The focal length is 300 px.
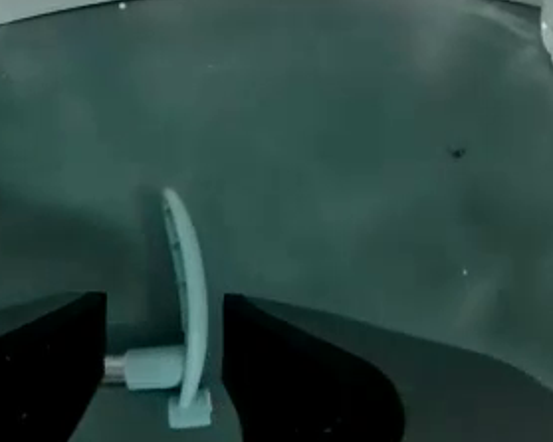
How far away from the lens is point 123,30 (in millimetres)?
247

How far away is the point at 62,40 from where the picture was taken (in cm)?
23.4

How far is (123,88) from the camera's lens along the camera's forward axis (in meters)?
0.218

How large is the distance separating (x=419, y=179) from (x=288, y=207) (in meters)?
0.097

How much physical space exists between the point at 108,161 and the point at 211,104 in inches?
3.69

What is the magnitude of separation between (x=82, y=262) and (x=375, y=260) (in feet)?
0.596

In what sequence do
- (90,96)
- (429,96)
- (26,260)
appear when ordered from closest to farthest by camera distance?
(26,260) < (90,96) < (429,96)

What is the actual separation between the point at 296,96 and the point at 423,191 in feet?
0.383

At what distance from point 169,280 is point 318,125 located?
5.97 inches

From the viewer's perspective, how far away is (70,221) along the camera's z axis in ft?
0.565

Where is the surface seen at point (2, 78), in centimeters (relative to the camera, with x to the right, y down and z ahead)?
(-28.7, -14.9, 20.6)

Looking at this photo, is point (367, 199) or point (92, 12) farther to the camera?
point (92, 12)

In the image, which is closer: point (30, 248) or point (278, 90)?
point (30, 248)

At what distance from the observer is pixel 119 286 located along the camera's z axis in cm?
16.4

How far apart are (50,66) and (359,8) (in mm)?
345

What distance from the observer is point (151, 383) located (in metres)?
0.128

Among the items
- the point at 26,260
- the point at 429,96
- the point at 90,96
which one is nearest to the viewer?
the point at 26,260

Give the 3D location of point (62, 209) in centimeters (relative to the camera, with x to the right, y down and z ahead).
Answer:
(-14.6, -0.3, 17.3)

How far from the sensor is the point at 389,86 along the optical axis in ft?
0.818

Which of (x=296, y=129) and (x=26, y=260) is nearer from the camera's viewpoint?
(x=26, y=260)

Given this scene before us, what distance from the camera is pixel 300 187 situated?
0.673 feet

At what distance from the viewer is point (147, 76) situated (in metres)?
0.226

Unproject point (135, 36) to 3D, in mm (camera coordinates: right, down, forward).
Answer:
(-134, -190, 245)
